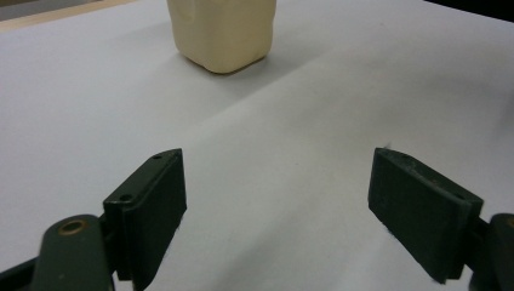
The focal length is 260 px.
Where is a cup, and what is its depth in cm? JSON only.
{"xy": [223, 30], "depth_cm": 22.1}
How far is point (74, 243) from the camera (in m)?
0.055
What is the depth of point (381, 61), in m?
0.303
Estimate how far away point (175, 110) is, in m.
0.223
